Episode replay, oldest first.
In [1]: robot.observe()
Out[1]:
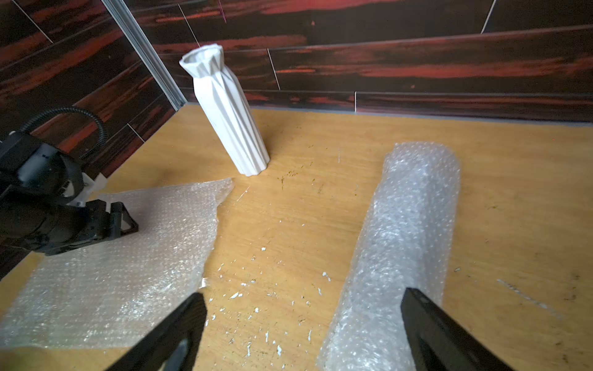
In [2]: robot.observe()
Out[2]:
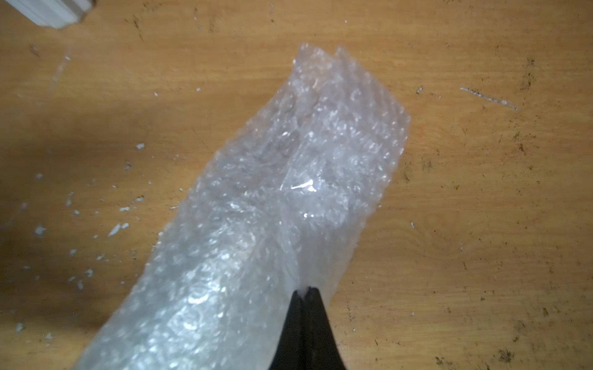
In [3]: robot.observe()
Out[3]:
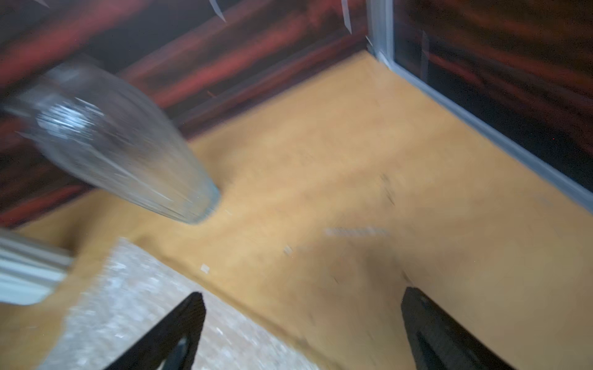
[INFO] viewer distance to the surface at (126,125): 19 centimeters.
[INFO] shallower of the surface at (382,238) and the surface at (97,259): The surface at (382,238).
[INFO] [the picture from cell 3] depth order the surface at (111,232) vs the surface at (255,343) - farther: The surface at (111,232).
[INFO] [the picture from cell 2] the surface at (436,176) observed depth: 21 centimeters.
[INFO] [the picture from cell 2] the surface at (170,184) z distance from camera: 21 centimeters.
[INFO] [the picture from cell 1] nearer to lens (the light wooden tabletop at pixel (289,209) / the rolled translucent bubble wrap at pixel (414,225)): The rolled translucent bubble wrap.
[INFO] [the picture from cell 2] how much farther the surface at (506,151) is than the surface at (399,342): 4 centimeters.
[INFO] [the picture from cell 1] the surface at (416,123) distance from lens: 49 centimeters.
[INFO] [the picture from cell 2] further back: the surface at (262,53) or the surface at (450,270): The surface at (262,53).
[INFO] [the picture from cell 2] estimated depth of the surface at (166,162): 22 centimeters.
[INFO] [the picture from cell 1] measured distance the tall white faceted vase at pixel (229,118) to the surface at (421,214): 34 centimeters.
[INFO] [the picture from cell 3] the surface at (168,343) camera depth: 7 centimeters.
